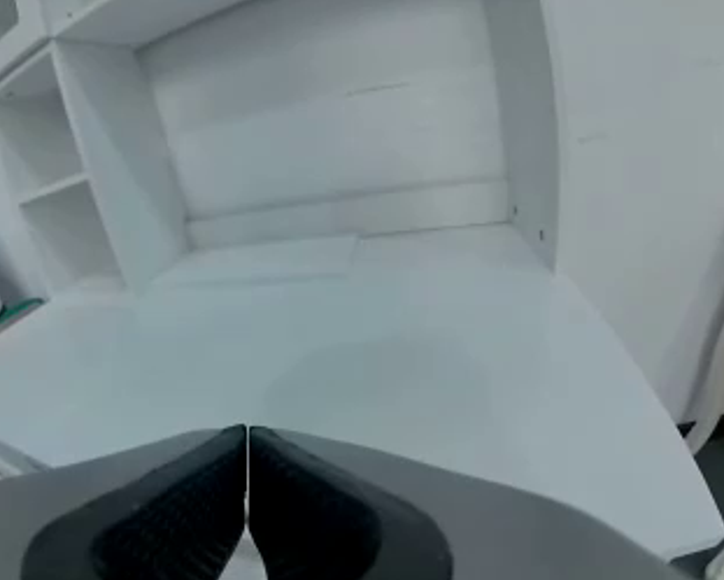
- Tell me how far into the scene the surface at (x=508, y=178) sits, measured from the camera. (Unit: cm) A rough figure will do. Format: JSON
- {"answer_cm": 64}
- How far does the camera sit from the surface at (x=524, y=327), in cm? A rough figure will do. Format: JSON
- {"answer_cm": 40}
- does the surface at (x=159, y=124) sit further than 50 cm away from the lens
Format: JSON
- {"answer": true}
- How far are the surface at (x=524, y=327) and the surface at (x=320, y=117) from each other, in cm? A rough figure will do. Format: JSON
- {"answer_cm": 50}
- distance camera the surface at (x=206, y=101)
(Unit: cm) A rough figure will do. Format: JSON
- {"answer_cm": 62}
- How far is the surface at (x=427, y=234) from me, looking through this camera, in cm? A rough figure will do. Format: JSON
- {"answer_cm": 68}
